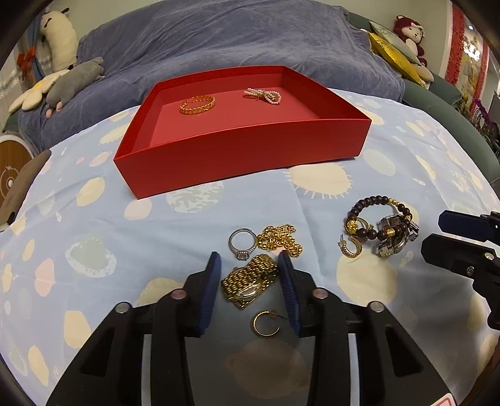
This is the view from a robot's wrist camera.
Operator: The gold watch — how wide is it in reality in millimetres?
Robot: 21 mm
Operator: From this vantage point, how far off is the gold watch in millimetres?
Robot: 112 mm
